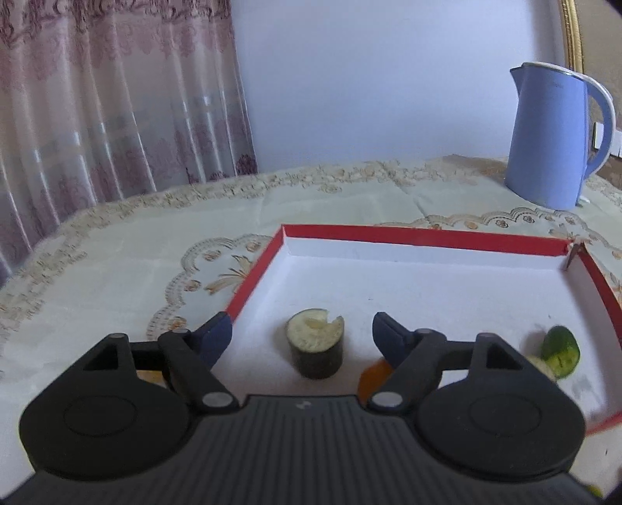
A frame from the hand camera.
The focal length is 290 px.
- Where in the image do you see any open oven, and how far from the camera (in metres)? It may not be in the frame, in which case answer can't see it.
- can't see it
- Locate a stub with one point. It may not be in the frame, in which case answer can't see it.
- <316, 343>
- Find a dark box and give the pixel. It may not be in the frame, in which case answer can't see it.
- can't see it
